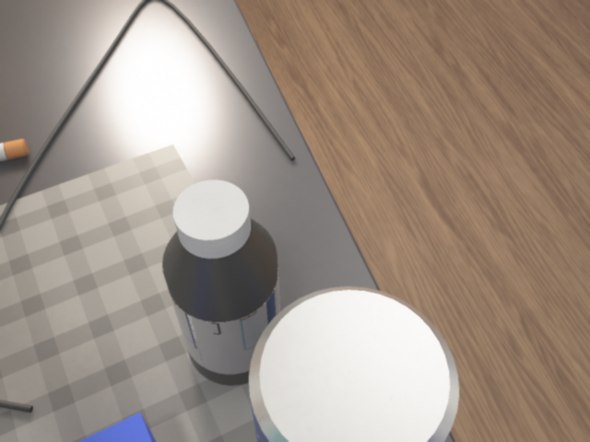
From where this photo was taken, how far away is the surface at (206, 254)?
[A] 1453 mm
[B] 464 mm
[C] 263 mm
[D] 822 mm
C

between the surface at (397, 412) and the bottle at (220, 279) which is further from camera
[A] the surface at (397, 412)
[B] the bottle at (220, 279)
B

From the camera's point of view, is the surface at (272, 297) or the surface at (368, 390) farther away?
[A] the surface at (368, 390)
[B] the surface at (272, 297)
B

